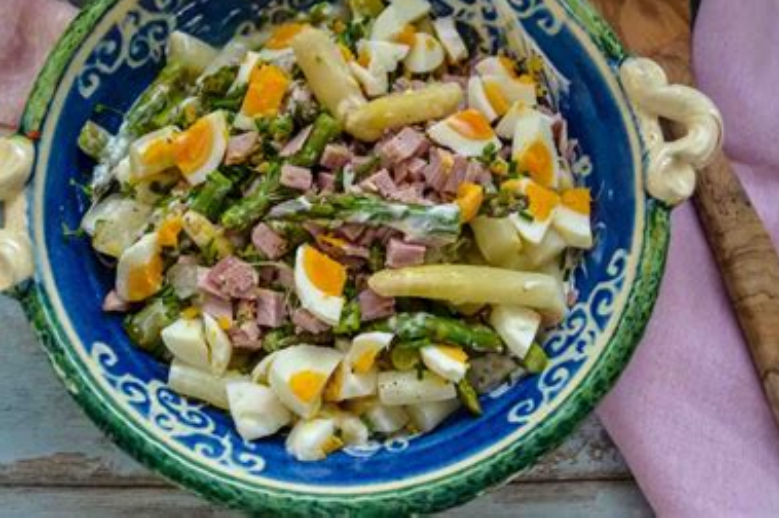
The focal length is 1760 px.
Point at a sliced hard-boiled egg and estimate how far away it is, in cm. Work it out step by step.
Pixel: (535, 146)
Endpoints: (525, 107), (545, 186)
Apparent size = sqrt((545 - 525)^2 + (186 - 107)^2) = 81 px
Physical size: about 3.8 cm
Distance = focal length * physical size / apparent size = 1760 * 3.8 / 81 = 82.6 cm
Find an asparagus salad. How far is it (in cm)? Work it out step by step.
Pixel: (338, 220)
Endpoints: (91, 237), (588, 204)
Apparent size = sqrt((588 - 91)^2 + (237 - 204)^2) = 498 px
Physical size: about 23.4 cm
Distance = focal length * physical size / apparent size = 1760 * 23.4 / 498 = 82.7 cm
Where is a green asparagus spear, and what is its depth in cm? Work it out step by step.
Pixel: (377, 214)
Endpoints: (272, 210), (459, 223)
Apparent size = sqrt((459 - 272)^2 + (223 - 210)^2) = 187 px
Physical size: about 8.6 cm
Distance = focal length * physical size / apparent size = 1760 * 8.6 / 187 = 80.9 cm
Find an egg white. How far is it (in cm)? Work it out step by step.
Pixel: (315, 294)
Endpoints: (297, 251), (334, 325)
Apparent size = sqrt((334 - 297)^2 + (325 - 251)^2) = 83 px
Physical size: about 3.8 cm
Distance = focal length * physical size / apparent size = 1760 * 3.8 / 83 = 80.6 cm
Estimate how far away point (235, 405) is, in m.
0.803
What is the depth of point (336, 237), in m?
0.819
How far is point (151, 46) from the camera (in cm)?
87.1
